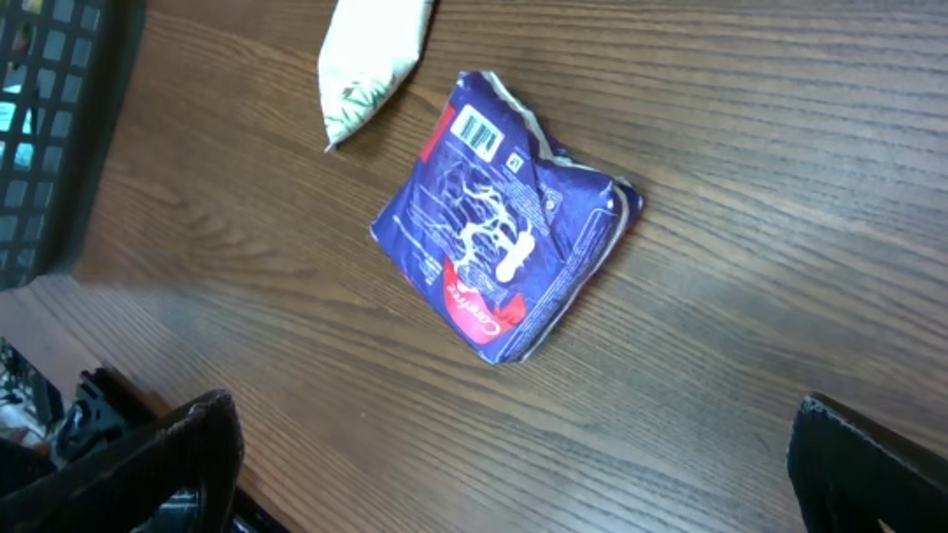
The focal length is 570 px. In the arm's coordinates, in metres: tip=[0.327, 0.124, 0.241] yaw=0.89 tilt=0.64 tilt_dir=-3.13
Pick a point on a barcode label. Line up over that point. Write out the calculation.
Barcode label: pixel (472, 128)
Spot straight below the gripper: (703, 298)
Gap right in the picture ≈ -0.118 m
Gap up in the picture ≈ 0.095 m
Picture right, in the arm's axes = (cos(yaw), sin(yaw)) = (cos(0.89), sin(0.89)) = (0.629, 0.777)
Picture up, in the arm's axes = (-sin(yaw), cos(yaw)) = (-0.777, 0.629)
Move = gap right × picture right + gap up × picture up = -0.118 × (0.629, 0.777) + 0.095 × (-0.777, 0.629) = (-0.148, -0.032) m
Target = tip + move = (0.327, 0.124) + (-0.148, -0.032) = (0.179, 0.092) m
Length of the move = √((-0.148)² + (-0.032)²) = 0.151 m
Lined up already (within 0.02 m)? 0.151 ≥ 0.02, so no
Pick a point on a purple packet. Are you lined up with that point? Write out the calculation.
Purple packet: pixel (503, 223)
Spot straight below the gripper: (703, 298)
Gap right in the picture ≈ -0.097 m
Gap up in the picture ≈ 0.041 m
Picture right, in the arm's axes = (cos(yaw), sin(yaw)) = (cos(0.89), sin(0.89)) = (0.629, 0.777)
Picture up, in the arm's axes = (-sin(yaw), cos(yaw)) = (-0.777, 0.629)
Move = gap right × picture right + gap up × picture up = -0.097 × (0.629, 0.777) + 0.041 × (-0.777, 0.629) = (-0.093, -0.050) m
Target = tip + move = (0.327, 0.124) + (-0.093, -0.050) = (0.234, 0.074) m
Length of the move = √((-0.093)² + (-0.050)²) = 0.106 m
Lined up (within 0.02 m)? 0.106 ≥ 0.02, so no
